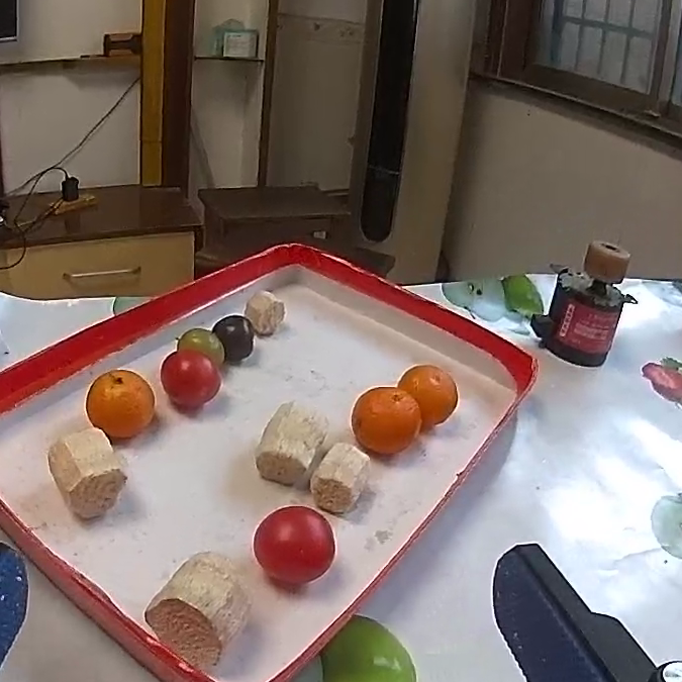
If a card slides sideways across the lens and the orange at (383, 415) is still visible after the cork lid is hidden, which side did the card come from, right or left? right
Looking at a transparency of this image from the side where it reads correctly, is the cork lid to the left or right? right
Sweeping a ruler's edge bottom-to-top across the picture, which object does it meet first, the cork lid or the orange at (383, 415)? the orange
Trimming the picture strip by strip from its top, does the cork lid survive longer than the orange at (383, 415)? no
